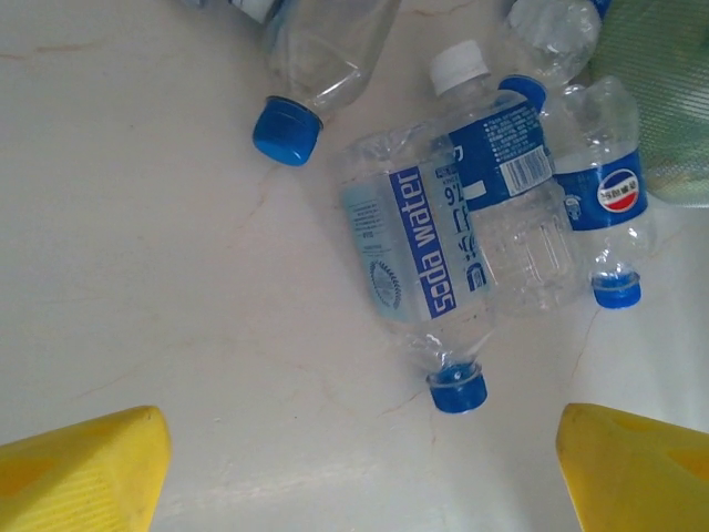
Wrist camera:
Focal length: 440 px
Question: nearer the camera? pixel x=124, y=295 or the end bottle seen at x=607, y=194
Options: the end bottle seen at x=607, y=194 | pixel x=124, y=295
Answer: pixel x=124, y=295

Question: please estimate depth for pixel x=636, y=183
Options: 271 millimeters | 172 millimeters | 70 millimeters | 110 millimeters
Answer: 271 millimeters

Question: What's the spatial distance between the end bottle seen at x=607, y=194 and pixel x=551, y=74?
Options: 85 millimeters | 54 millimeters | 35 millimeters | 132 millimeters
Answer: 85 millimeters

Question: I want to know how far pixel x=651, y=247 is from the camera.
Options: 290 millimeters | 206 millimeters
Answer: 290 millimeters

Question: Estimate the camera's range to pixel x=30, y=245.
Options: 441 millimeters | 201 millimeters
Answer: 201 millimeters

